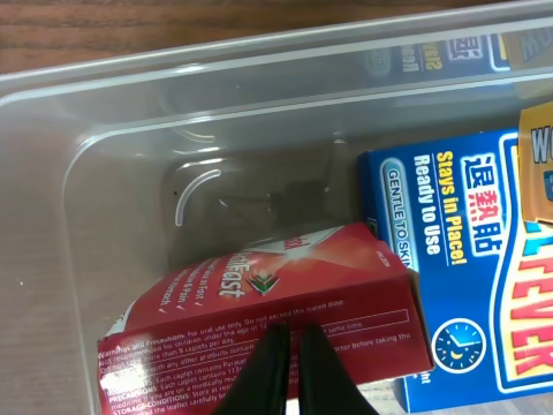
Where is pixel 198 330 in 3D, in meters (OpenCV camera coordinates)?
(-0.019, 0.030, 0.091)

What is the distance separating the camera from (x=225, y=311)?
0.091 m

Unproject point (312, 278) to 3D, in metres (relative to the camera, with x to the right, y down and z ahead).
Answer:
(0.010, 0.019, 0.099)

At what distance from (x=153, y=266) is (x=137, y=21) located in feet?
0.361

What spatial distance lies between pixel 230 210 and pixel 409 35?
11.6 cm

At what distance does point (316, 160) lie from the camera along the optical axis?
167mm

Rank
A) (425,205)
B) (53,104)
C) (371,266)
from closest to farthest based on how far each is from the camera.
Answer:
(53,104), (371,266), (425,205)

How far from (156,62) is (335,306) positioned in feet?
0.214

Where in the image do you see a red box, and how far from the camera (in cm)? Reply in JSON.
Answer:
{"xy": [259, 301], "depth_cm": 9.1}

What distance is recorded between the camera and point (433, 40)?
69 mm

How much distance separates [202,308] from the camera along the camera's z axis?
94 mm

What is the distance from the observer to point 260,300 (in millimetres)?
92

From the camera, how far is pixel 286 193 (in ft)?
0.552

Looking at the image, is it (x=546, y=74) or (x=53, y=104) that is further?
(x=546, y=74)

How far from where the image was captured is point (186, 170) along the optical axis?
16.9cm

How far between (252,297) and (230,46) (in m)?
0.058

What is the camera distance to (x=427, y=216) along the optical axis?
0.135 m

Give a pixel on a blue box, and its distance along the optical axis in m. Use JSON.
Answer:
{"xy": [468, 265], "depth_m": 0.136}

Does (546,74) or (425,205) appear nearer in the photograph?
(546,74)
